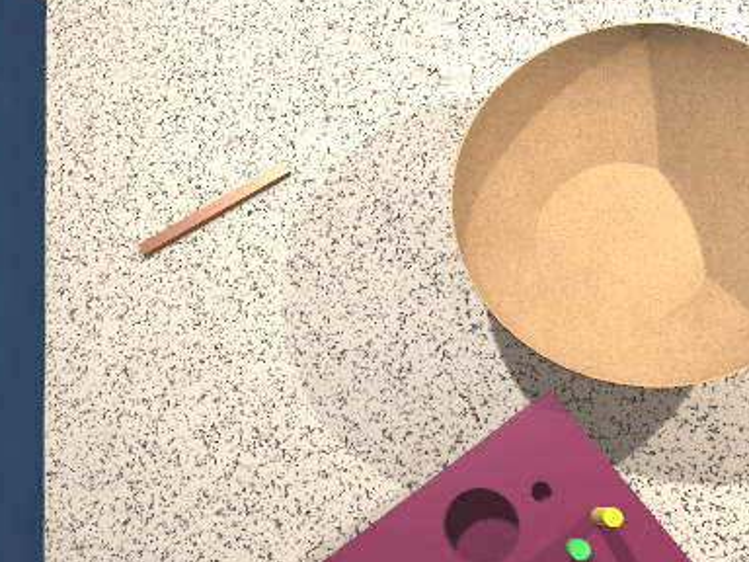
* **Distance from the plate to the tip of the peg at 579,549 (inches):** 0.9
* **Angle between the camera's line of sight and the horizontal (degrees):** 72
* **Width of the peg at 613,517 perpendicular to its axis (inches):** 0.4
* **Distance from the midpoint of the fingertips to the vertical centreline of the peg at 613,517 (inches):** 3.9
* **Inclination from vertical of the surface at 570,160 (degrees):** 49
